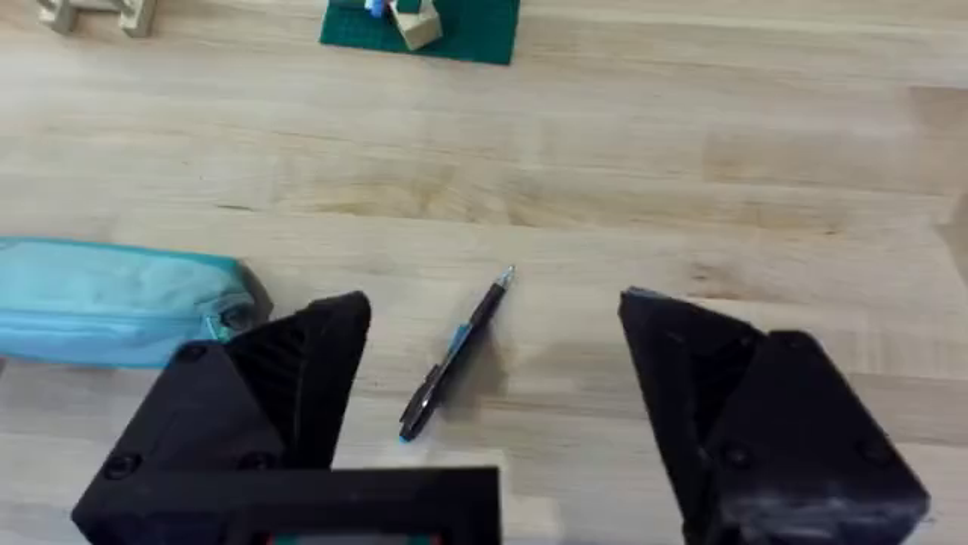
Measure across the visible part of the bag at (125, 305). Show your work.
True size ≈ 8.0 cm
Opposite edges: (120, 365), (130, 248)
Size in pixels = √((130 − 120)² + (365 − 248)²) = 117 px
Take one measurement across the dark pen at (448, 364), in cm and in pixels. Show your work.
True size ≈ 14.4 cm
Opposite edges: (401, 436), (513, 267)
Size in pixels = √((513 − 401)² + (436 − 267)²) = 203 px
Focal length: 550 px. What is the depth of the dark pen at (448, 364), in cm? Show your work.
Depth = focal length × true size / size in pixels = 550 × 14.4 / 203 = 39.0 cm
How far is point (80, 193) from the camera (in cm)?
44.0
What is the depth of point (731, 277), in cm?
40.7
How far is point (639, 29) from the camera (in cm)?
45.3
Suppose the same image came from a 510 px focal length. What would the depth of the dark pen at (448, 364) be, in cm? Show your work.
Depth = focal length × true size / size in pixels = 510 × 14.4 / 203 = 36.2 cm
